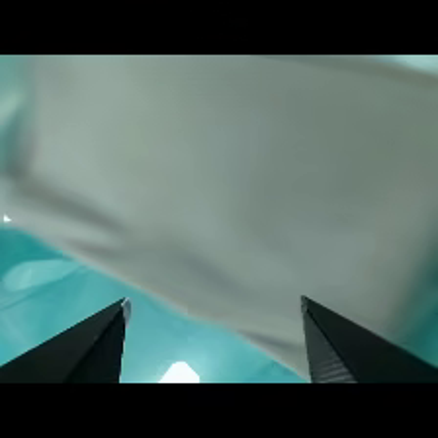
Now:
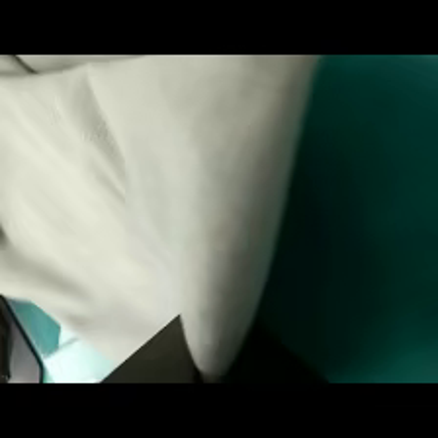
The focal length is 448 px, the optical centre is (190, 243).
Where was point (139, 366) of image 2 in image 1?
on the gripper
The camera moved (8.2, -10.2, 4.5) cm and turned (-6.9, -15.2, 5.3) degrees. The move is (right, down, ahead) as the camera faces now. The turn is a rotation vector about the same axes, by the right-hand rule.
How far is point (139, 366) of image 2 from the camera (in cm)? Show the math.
Match in image 1: it moves with the camera, so can't triangulate
Estimated depth: about 11.2 cm
